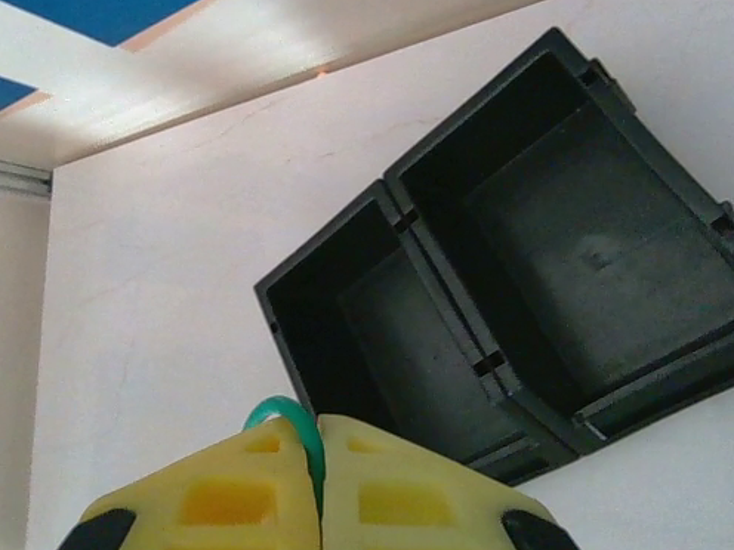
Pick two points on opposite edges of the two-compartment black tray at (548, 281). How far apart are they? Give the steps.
True span ≈ 18.3 cm
Edge pixels: (395, 162), (628, 432)
Apparent span = √((628 - 395)² + (432 - 162)²) = 357 px
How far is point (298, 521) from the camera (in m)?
0.06
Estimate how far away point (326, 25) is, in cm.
42.8
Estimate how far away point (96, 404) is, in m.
0.64
